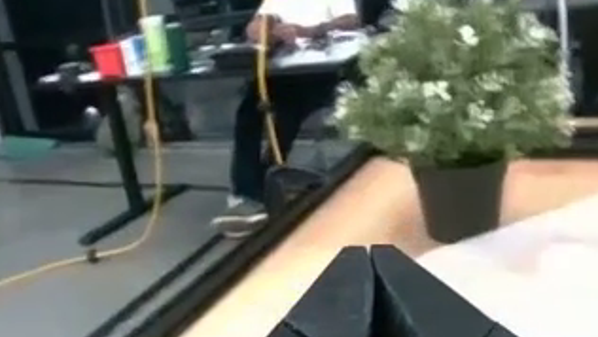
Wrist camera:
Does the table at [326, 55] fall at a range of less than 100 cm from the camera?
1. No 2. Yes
1
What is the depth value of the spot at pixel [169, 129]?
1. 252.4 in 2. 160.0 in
2
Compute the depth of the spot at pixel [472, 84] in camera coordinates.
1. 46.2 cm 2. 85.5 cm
1
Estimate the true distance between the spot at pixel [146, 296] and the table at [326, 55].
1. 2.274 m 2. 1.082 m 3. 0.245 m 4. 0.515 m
2
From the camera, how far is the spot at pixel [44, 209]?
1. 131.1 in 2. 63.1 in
1
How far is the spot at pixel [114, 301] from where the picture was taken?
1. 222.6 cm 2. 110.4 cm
1
